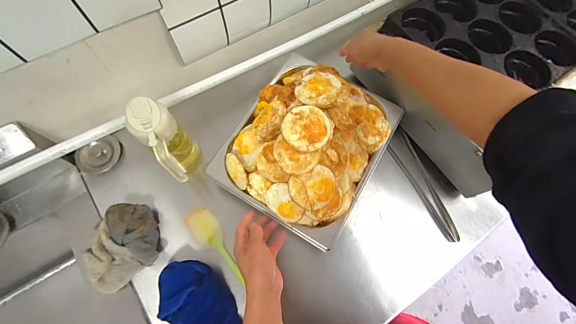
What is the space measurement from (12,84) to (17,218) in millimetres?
260

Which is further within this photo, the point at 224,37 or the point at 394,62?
the point at 224,37

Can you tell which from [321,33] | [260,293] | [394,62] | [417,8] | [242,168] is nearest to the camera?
[260,293]

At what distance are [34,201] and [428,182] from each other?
2.489 feet

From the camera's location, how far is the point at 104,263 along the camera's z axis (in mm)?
438

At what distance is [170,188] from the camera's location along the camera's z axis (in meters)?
0.569

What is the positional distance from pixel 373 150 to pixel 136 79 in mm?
454

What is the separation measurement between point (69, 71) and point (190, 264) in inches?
14.00

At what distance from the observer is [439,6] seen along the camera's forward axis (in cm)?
55.2

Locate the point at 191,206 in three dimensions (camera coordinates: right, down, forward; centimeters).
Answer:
(-20.6, 9.5, 58.4)

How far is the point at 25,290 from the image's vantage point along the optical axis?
657mm

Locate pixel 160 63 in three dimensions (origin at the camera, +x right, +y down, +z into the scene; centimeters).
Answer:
(-23.2, -18.0, 49.8)

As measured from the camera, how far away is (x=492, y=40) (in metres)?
0.509

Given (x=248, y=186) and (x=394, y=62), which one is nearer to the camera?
(x=394, y=62)

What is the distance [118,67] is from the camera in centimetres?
46.1

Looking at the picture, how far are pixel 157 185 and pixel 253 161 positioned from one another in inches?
9.12

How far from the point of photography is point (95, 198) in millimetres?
520

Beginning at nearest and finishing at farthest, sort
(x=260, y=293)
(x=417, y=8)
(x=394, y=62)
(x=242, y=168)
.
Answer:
(x=260, y=293)
(x=394, y=62)
(x=242, y=168)
(x=417, y=8)

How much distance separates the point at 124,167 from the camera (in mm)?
548

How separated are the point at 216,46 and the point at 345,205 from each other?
1.272 feet

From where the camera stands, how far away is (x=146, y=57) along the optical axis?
0.473 meters

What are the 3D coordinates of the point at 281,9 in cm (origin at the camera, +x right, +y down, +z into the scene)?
(-1.3, -30.9, 55.4)

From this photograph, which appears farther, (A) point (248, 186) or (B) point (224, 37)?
(B) point (224, 37)
